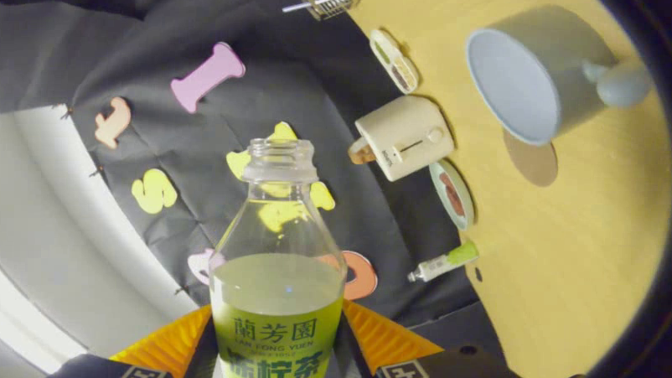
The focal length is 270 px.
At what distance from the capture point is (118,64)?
2.302 ft

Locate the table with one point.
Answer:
(571,277)

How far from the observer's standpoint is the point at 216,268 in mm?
98

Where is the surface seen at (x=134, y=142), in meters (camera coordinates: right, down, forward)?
(-0.831, -0.231, 0.887)

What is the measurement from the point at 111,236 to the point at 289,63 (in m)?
1.36

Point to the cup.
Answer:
(537, 71)

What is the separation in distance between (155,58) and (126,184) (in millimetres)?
693

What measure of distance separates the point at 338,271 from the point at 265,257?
3.2cm

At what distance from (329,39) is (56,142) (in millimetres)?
1532

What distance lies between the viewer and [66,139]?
856 mm

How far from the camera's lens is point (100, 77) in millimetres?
723

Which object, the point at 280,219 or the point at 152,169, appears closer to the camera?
the point at 280,219

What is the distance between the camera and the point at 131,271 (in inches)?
46.33

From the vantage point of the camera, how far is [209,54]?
2.327 feet

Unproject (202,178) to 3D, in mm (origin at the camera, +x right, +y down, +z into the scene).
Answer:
(-499, -48, 928)

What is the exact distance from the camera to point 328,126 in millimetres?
806

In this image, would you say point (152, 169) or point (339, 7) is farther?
point (152, 169)

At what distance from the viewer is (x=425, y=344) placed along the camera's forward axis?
88mm

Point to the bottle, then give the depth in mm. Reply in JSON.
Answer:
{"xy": [276, 302], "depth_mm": 91}

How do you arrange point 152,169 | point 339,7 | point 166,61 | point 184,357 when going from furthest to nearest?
point 152,169, point 166,61, point 339,7, point 184,357

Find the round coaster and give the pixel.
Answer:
[531, 159]
